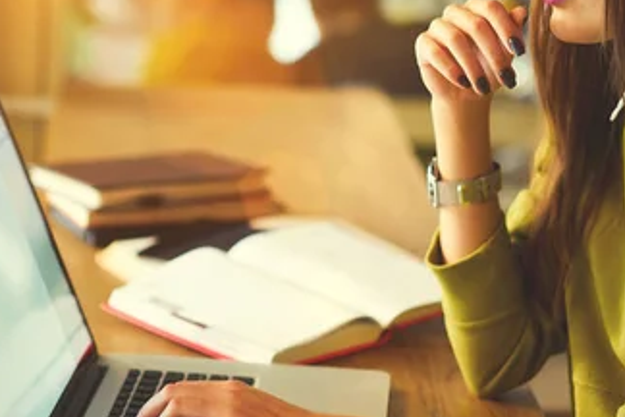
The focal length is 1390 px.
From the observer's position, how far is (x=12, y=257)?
115 cm

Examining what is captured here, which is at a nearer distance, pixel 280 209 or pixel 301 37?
pixel 280 209

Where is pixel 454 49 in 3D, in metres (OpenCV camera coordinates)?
(0.13, -0.15, 1.29)

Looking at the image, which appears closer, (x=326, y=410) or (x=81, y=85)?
(x=326, y=410)

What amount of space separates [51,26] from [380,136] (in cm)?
108

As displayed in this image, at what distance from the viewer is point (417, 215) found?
2016mm

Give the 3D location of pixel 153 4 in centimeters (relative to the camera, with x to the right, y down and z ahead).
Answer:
(-54, -69, 474)

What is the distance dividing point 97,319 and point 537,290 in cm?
45

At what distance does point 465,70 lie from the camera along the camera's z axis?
128 cm

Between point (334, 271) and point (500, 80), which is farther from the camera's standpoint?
point (334, 271)

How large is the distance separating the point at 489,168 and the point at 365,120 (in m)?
1.44

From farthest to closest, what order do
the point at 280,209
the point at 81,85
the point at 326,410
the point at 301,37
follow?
the point at 301,37 → the point at 81,85 → the point at 280,209 → the point at 326,410

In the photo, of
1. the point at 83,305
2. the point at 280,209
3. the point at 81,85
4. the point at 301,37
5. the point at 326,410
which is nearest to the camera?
the point at 326,410

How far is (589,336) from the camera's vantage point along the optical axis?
1.29m

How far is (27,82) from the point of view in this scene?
3077mm

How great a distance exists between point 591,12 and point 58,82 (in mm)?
2240

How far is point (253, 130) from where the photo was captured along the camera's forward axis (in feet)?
8.56

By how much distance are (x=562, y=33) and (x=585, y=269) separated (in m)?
0.25

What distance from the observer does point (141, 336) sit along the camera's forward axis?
55.5 inches

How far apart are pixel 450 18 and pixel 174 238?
22.8 inches

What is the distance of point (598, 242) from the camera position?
51.0 inches

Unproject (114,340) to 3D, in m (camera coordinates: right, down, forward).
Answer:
(-0.20, 0.13, 1.39)

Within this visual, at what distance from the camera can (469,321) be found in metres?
1.32
